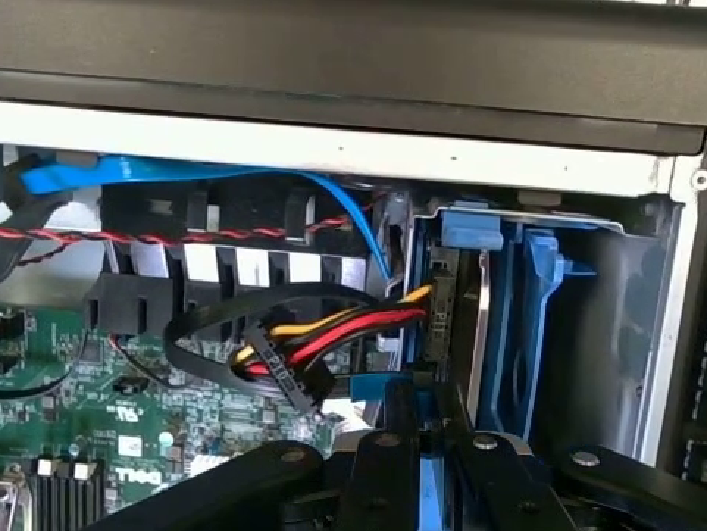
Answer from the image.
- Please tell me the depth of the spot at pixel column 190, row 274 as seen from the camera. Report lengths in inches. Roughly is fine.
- 9 inches
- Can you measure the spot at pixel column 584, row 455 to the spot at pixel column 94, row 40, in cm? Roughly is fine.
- 15 centimetres
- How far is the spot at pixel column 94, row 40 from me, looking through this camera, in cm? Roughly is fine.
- 14 centimetres
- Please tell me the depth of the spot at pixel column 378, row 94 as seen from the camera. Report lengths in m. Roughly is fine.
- 0.14 metres
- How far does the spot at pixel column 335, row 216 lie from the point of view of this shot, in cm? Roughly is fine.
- 22 centimetres
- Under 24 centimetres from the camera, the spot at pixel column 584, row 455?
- yes
